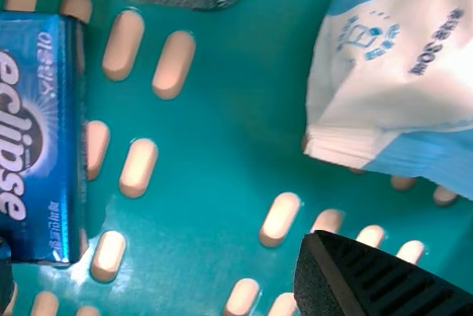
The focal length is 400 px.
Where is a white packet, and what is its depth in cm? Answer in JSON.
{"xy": [406, 94], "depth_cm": 9.0}
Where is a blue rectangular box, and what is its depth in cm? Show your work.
Location: (15, 72)
Endpoints: (14, 12), (19, 261)
Size in the image = sqrt((19 - 14)**2 + (261 - 12)**2) = 249 px
Real size ~ 7.7 cm
Depth = focal length * real size / size in the image = 400 * 7.7 / 249 = 12.4 cm
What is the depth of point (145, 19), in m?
0.130
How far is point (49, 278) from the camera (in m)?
0.161
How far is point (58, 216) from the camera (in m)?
0.129
